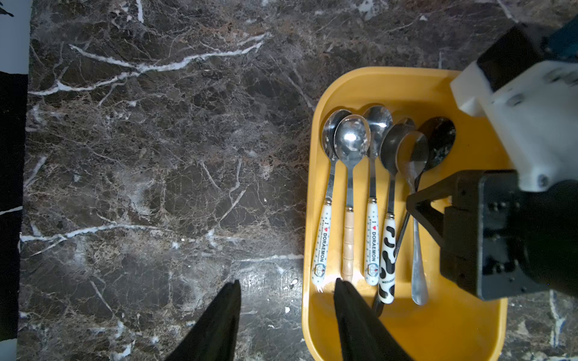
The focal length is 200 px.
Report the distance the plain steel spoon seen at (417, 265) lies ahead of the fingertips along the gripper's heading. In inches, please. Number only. 3.8
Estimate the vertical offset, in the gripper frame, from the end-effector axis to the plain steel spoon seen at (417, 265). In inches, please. down by 3.8
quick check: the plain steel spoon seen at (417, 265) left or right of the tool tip right
